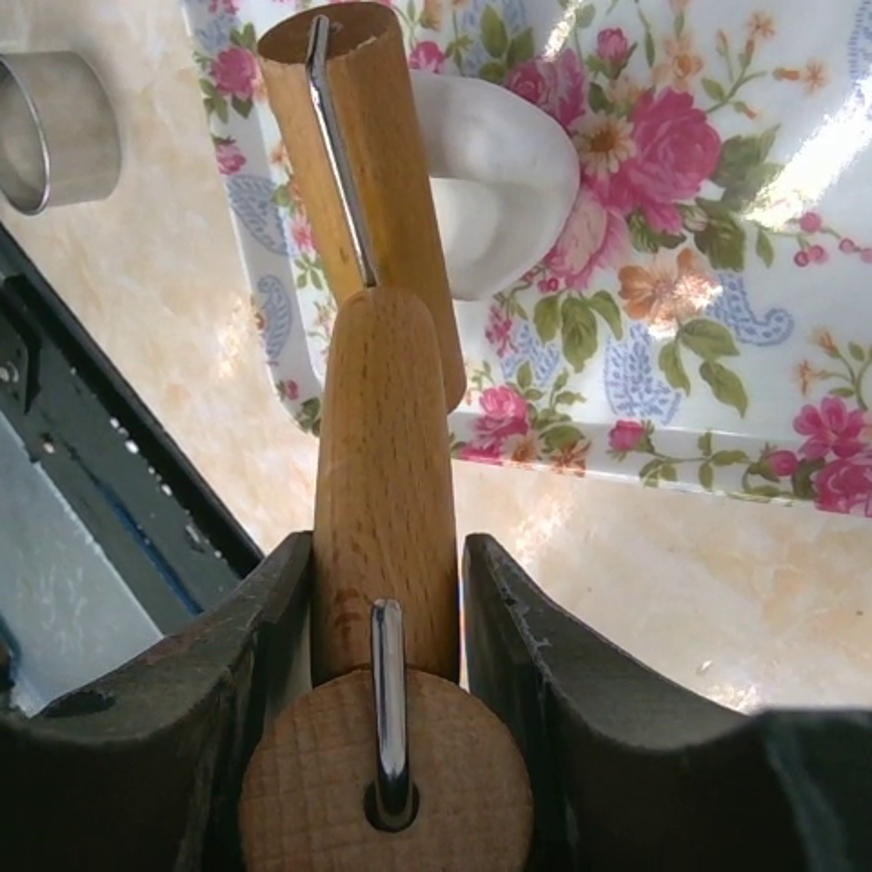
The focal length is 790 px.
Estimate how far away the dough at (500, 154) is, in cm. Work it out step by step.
Physical size ≈ 4.9 cm
Opposite edges: (487, 82), (522, 275)
Apparent size = √((522 − 487)² + (275 − 82)²) = 196 px
Distance = focal length × physical size / apparent size = 790 × 4.9 / 196 = 19.8 cm
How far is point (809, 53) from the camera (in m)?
0.163
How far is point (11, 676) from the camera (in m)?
0.824
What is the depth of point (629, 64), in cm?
18.8
